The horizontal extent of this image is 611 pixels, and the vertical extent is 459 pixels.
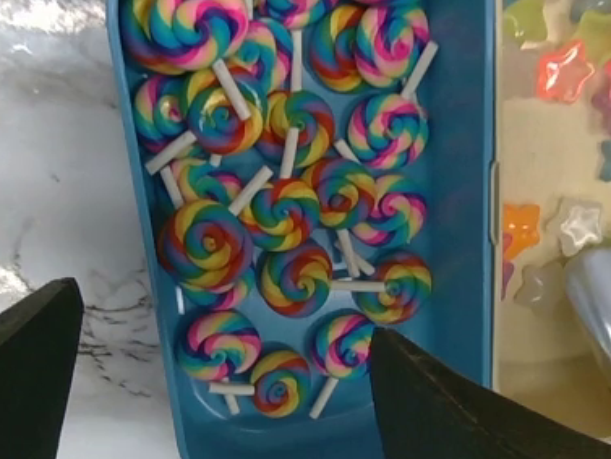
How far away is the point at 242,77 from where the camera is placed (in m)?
0.185

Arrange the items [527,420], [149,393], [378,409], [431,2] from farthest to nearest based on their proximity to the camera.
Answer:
[149,393] > [431,2] > [378,409] > [527,420]

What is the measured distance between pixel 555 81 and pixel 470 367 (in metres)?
0.102

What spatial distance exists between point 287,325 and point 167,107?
87 mm

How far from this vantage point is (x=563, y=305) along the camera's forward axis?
10.06 inches

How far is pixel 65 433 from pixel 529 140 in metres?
0.196

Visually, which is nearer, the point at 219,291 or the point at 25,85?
the point at 25,85

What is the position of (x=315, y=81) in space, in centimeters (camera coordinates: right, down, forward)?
(0.3, -4.7, 20.7)

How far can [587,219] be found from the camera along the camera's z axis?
24.9cm

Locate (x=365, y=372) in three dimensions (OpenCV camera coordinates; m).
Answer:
(0.022, 0.052, 0.234)

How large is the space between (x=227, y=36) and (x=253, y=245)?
6.9cm

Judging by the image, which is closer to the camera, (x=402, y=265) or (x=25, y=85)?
(x=25, y=85)

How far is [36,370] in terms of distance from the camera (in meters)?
0.119

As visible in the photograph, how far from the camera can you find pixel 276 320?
224 mm

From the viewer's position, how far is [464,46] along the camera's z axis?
190 mm

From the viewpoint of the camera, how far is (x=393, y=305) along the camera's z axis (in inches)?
8.95

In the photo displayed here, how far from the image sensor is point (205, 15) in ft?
0.564

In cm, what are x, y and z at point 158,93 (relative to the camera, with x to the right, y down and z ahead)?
(-4.3, -4.0, 18.5)

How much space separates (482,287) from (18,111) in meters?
0.152

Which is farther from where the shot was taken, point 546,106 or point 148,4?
point 546,106

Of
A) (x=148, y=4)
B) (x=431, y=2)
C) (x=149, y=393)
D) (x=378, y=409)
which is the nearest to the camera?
(x=378, y=409)

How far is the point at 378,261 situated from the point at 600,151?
93 mm

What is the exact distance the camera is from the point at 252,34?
188mm
